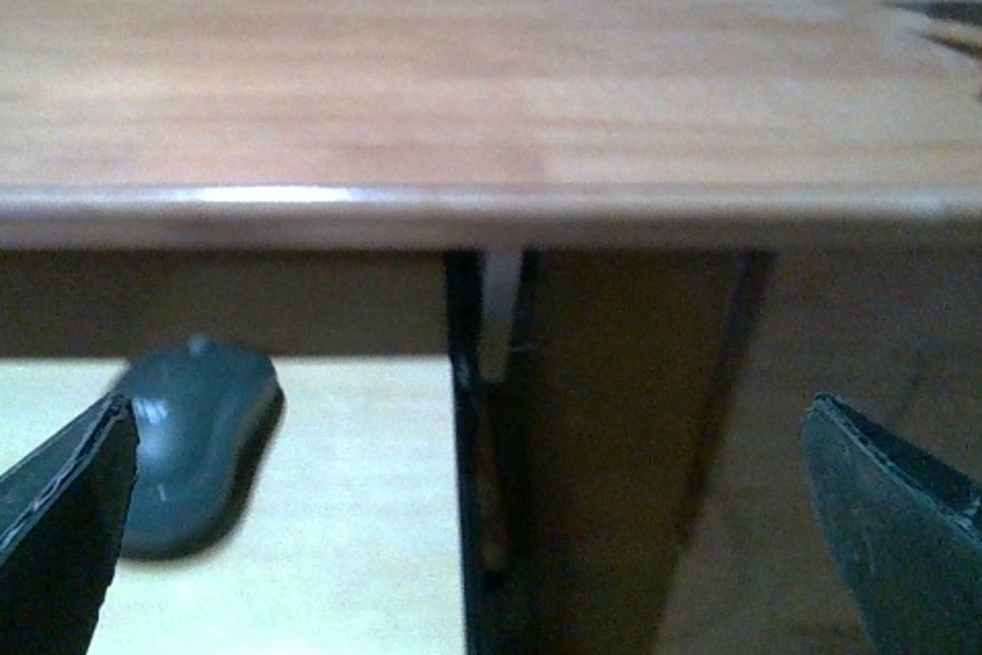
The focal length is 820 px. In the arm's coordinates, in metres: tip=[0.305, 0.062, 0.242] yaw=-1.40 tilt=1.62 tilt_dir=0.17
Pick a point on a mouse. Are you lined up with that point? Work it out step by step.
Mouse: pixel (194, 442)
Going straight down, the gripper lands: below the image
Gap right in the image ≈ -0.077 m
Gap up in the image ≈ 0.126 m
Image right, in the arm's axes = (cos(yaw), sin(yaw)) = (cos(-1.40), sin(-1.40)) = (0.170, -0.985)
Image up, in the arm's axes = (-sin(yaw), cos(yaw)) = (0.985, 0.170)
Move = gap right × image right + gap up × image up = -0.077 × (0.170, -0.985) + 0.126 × (0.985, 0.170) = (0.111, 0.097) m
Goal = tip + move = (0.305, 0.062) + (0.111, 0.097) = (0.416, 0.159) m
Length of the move = √(0.111² + 0.097²) = 0.147 m
Lined up (within 0.02 m)? 0.147 ≥ 0.02, so no
